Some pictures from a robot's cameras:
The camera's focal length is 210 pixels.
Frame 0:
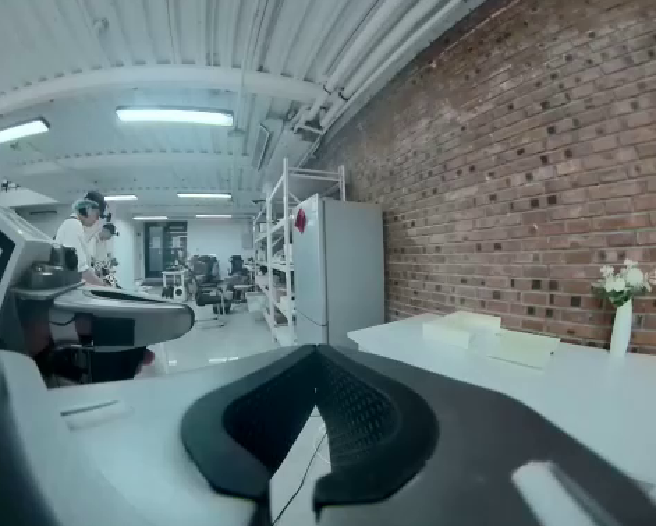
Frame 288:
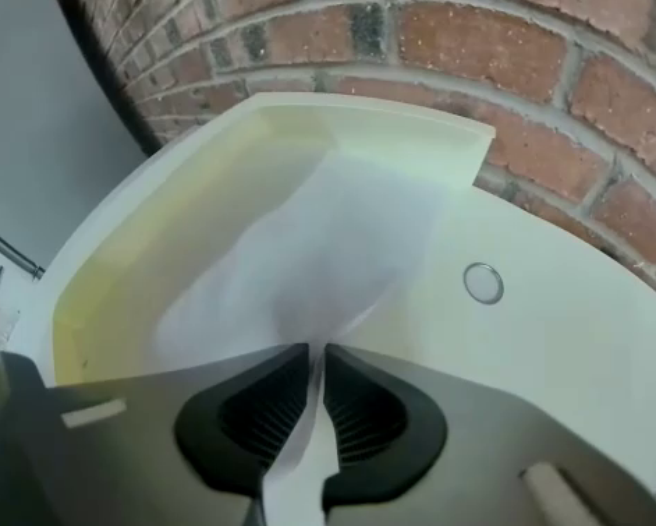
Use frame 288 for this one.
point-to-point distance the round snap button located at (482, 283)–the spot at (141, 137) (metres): 1.12
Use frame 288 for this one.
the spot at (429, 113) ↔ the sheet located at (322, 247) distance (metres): 0.13
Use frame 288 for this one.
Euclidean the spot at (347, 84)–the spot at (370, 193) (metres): 0.10
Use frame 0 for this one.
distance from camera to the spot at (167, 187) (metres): 3.78
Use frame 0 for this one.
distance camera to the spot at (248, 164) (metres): 3.50
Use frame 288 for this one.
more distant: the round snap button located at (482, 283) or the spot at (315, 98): spot at (315, 98)
